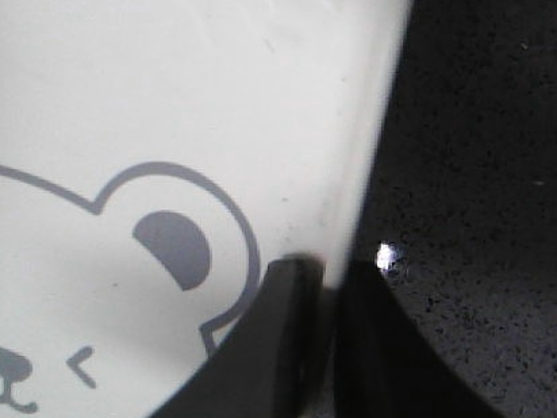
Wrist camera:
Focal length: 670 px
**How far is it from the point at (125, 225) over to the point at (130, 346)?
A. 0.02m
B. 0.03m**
B. 0.03m

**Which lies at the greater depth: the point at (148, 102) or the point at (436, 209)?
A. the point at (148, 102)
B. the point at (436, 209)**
B. the point at (436, 209)

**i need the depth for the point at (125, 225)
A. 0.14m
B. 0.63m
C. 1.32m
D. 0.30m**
A. 0.14m

